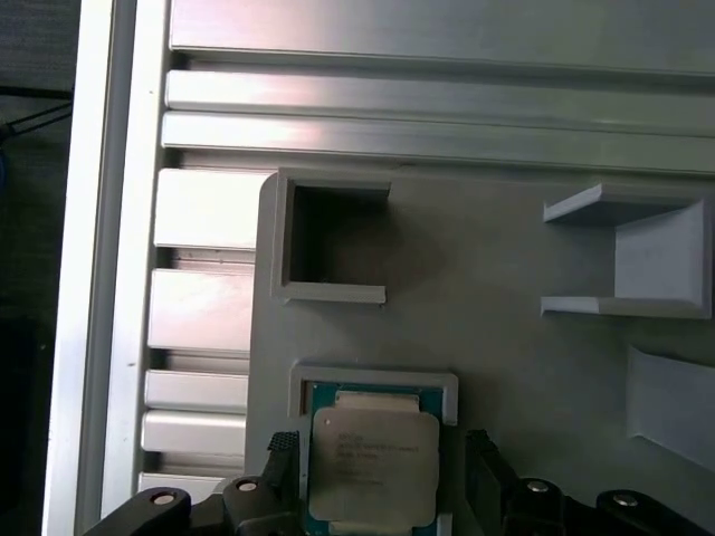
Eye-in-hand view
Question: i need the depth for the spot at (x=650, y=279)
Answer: about 14.6 cm

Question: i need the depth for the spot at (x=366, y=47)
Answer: about 17.7 cm

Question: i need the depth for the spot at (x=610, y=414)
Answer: about 16.4 cm

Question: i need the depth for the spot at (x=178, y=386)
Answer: about 17.4 cm

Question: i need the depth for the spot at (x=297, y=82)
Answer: about 17.8 cm

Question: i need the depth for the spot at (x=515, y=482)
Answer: about 11.1 cm

